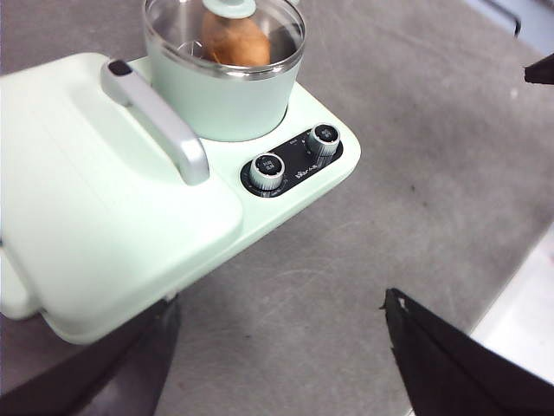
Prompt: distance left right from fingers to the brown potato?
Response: 5.1 cm left

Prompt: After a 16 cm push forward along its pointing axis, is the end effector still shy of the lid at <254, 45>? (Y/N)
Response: Y

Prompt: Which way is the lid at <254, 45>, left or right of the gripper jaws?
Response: Left

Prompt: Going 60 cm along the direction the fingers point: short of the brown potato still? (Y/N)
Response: N

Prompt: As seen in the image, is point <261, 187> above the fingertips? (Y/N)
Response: Y

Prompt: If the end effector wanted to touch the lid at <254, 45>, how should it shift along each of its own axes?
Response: 2.9 cm left, 8.5 cm up, 31.1 cm forward

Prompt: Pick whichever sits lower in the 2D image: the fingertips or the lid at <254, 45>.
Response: The fingertips

